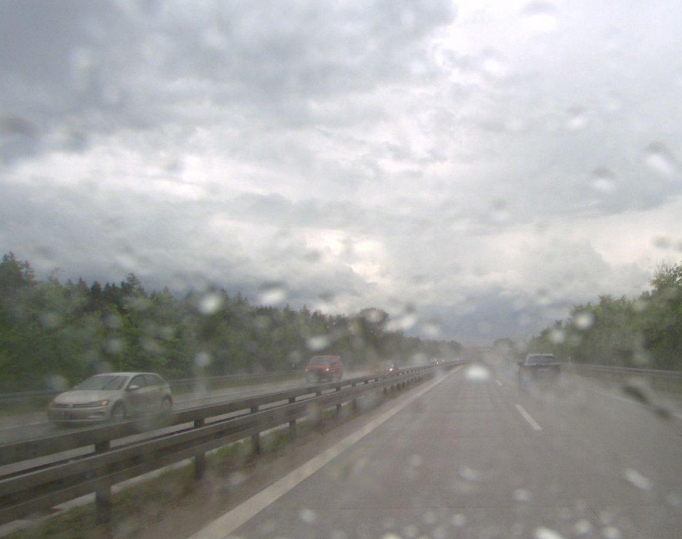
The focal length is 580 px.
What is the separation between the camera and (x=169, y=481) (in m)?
8.09

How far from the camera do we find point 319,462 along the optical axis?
832 cm

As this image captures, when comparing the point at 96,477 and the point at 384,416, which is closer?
the point at 96,477

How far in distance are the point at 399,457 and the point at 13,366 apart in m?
22.4

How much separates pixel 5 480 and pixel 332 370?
3896 centimetres

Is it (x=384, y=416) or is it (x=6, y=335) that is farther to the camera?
(x=6, y=335)

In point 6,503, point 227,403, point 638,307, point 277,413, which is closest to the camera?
point 6,503

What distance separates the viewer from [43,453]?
5369 mm

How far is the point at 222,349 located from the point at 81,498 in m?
41.4

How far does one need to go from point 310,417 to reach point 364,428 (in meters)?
4.12

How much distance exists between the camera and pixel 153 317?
1487 inches

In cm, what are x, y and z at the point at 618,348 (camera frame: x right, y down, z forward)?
(2085, 568, 3997)

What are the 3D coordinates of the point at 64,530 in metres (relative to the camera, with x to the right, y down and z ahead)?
(-2.53, 2.46, 5.88)

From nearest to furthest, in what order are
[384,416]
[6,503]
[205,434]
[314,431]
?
1. [6,503]
2. [205,434]
3. [314,431]
4. [384,416]

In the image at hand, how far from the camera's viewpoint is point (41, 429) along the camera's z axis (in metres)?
5.53

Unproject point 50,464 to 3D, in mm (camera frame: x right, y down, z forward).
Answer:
(-2633, 1848, 5969)

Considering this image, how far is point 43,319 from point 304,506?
27458mm

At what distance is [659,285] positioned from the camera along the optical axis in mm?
27629

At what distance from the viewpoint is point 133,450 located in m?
6.10

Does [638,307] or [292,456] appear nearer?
[292,456]

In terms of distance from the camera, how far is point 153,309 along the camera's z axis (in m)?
37.6

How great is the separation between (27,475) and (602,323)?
5095cm

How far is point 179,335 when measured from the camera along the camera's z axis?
39998mm
